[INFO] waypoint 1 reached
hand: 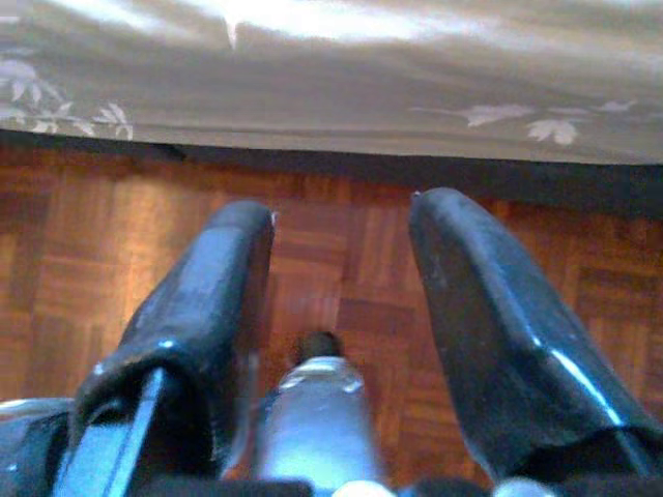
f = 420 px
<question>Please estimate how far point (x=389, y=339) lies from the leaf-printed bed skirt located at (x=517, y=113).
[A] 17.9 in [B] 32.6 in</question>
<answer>A</answer>
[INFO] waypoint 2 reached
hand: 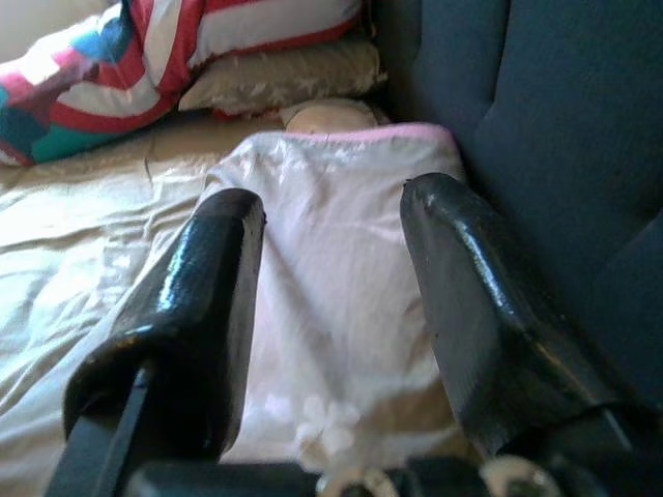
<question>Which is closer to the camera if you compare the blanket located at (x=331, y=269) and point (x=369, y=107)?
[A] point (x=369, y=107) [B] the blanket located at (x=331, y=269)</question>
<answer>B</answer>
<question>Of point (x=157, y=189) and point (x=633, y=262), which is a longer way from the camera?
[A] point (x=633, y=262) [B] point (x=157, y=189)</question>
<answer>B</answer>
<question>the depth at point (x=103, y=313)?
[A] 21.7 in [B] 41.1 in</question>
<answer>A</answer>
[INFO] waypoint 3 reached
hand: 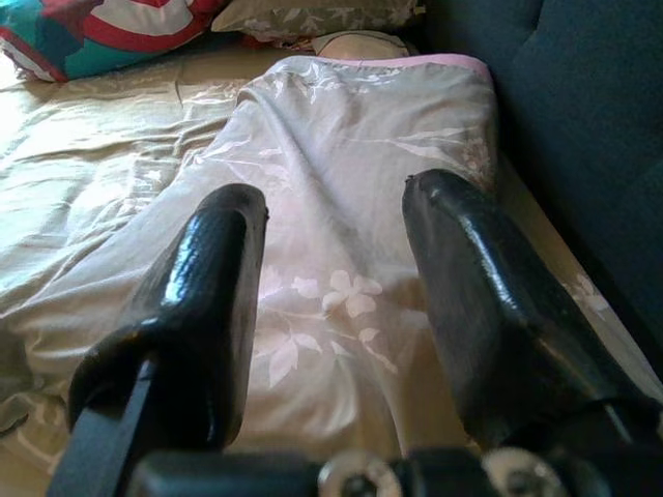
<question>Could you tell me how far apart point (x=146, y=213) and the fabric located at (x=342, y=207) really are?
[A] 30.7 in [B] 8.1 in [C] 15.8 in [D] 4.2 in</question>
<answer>B</answer>
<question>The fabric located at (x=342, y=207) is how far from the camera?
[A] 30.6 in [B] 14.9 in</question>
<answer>B</answer>
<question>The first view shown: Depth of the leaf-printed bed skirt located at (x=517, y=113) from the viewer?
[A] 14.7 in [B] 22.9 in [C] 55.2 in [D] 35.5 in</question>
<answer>A</answer>
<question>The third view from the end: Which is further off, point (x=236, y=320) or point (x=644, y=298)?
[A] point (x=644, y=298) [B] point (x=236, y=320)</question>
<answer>A</answer>
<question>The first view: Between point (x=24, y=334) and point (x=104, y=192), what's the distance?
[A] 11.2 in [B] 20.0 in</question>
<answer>A</answer>
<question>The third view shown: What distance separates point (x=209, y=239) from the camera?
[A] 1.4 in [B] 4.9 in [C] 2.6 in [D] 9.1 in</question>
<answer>C</answer>
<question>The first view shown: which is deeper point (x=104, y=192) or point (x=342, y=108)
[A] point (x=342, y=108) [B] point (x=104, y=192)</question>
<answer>B</answer>
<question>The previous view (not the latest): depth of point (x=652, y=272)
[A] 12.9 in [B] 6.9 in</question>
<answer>A</answer>
